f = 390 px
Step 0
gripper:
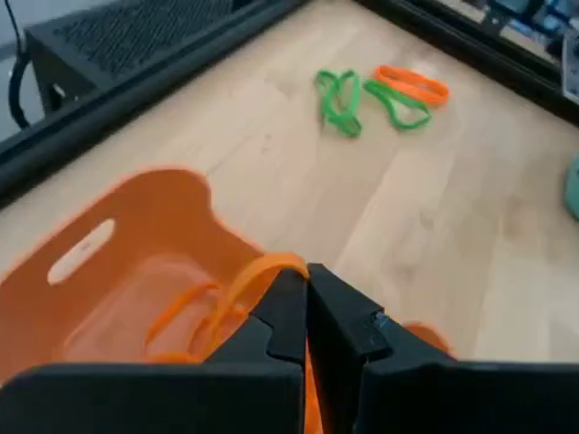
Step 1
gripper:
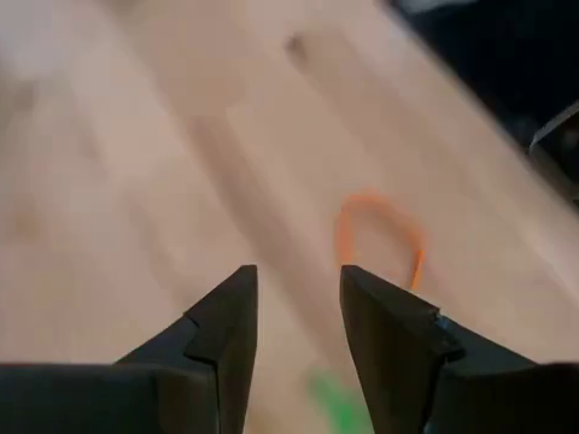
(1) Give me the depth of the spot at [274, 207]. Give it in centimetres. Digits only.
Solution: 22.1
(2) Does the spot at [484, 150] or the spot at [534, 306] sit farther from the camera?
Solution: spot at [484, 150]
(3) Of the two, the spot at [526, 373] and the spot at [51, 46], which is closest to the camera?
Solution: spot at [526, 373]
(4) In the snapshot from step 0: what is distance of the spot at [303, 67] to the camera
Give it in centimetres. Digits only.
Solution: 34.6
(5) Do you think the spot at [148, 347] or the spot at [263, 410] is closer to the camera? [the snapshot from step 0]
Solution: spot at [263, 410]
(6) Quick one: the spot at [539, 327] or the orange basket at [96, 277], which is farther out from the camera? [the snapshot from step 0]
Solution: spot at [539, 327]
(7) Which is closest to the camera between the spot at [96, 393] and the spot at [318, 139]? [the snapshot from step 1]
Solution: spot at [96, 393]
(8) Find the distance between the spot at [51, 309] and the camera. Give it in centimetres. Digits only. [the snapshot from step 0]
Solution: 14.1
